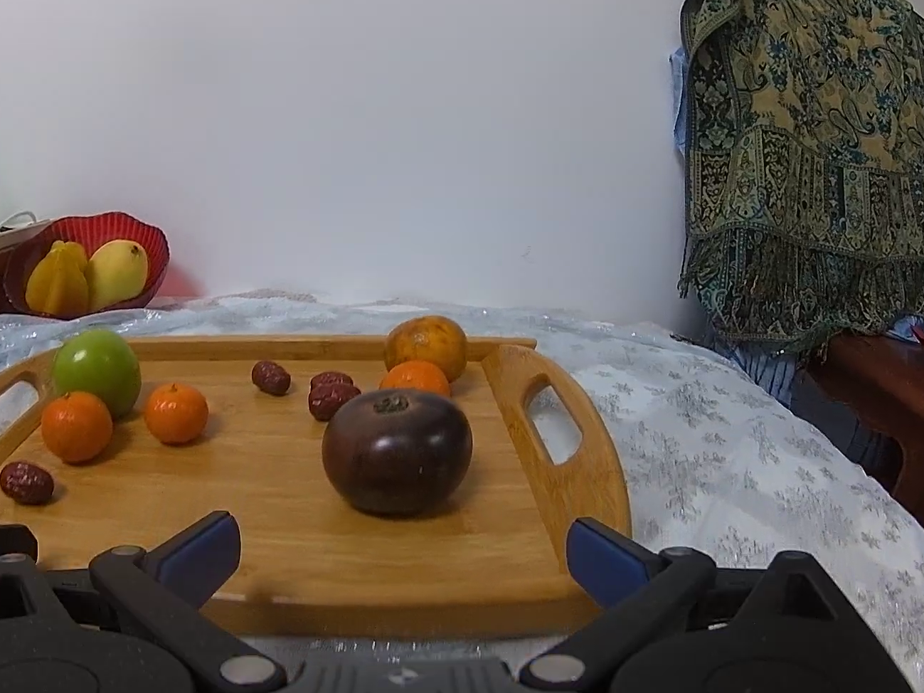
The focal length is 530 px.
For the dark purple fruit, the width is 0.064m.
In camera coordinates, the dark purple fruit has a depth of 0.207m.
